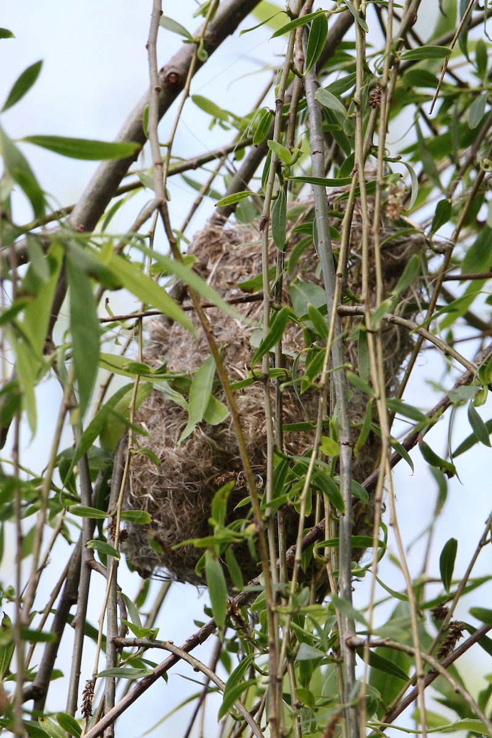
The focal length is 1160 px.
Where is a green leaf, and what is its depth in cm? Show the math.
Position in the image: (82, 331)
Edge pixels: (67, 253), (82, 416)
Apparent span = sqrt((82 - 67)^2 + (416 - 253)^2) = 164 px
True span: about 6.0 cm
Distance from the camera = focal length * true span / apparent span = 1160 * 6.0 / 164 = 42.4 cm
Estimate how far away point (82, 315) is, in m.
0.43
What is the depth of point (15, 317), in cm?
41.9
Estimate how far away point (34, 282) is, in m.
0.42
